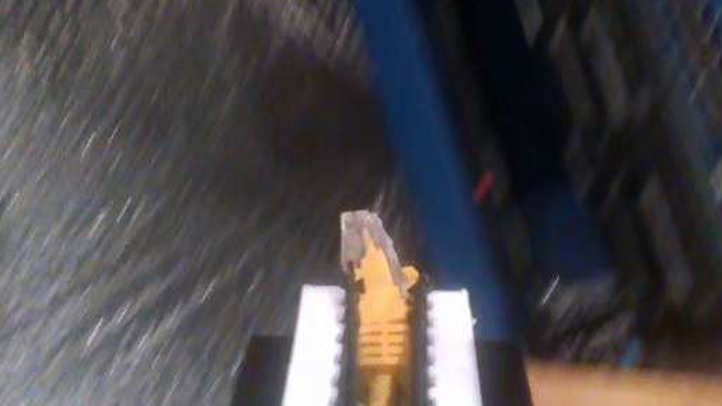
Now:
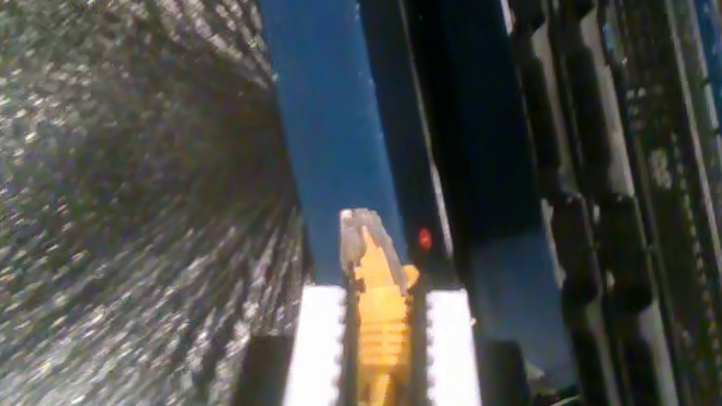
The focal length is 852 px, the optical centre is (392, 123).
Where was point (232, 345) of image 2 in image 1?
hidden
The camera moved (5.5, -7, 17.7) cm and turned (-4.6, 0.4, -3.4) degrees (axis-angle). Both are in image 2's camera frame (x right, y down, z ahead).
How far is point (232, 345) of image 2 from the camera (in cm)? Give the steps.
Match in image 1: hidden, so can't triangulate
Estimated depth ≈ 38.8 cm
